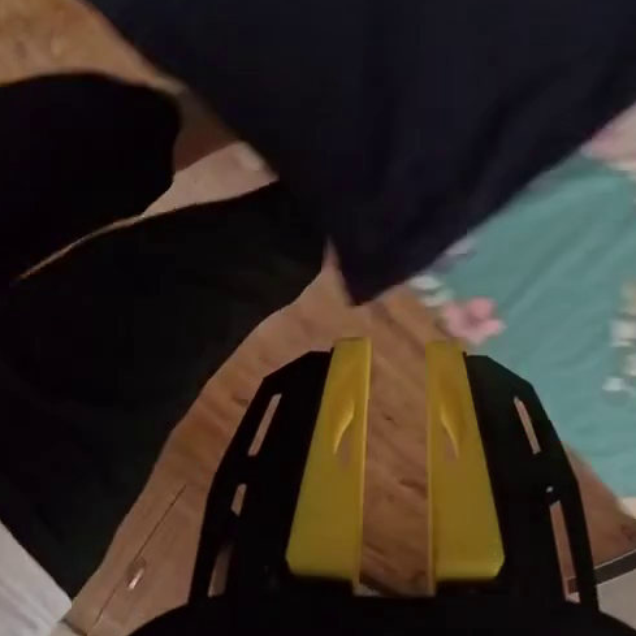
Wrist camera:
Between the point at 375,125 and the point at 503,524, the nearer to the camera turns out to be the point at 503,524.
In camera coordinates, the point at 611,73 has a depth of 13 centimetres.
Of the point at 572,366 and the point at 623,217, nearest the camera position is the point at 623,217.
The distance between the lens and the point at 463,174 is 18 centimetres.
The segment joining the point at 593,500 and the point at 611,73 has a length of 135 centimetres.
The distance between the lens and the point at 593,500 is 91 centimetres.
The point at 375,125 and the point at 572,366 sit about 20 centimetres from each other.
